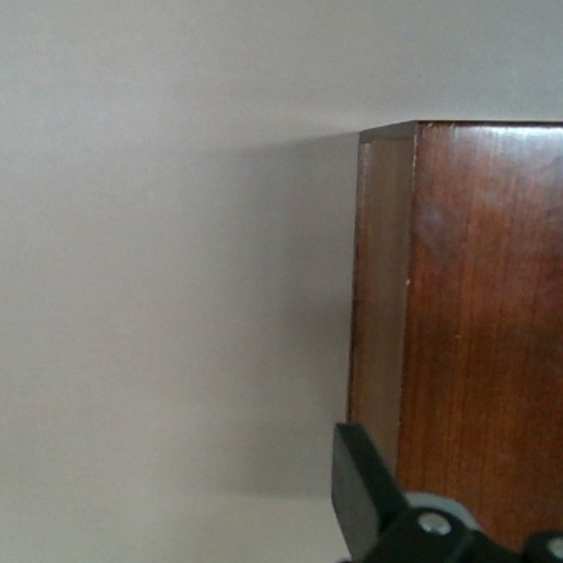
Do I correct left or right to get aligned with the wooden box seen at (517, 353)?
Right.
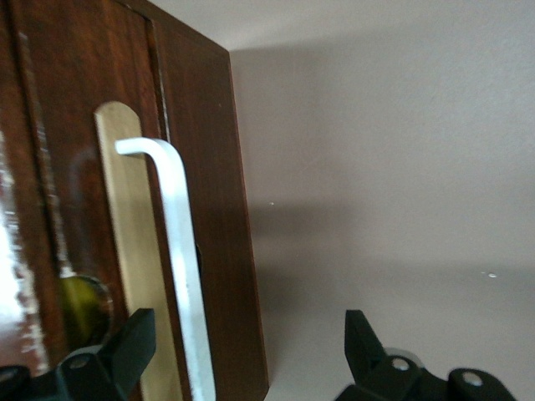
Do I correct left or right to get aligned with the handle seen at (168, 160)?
Left.
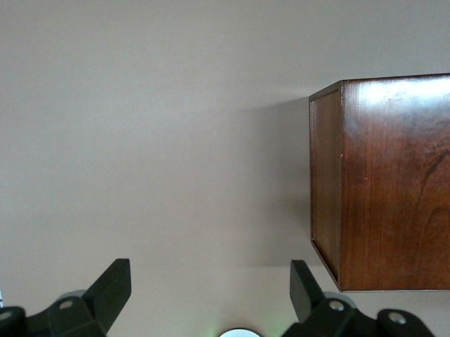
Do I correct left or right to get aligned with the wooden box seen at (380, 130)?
Right.
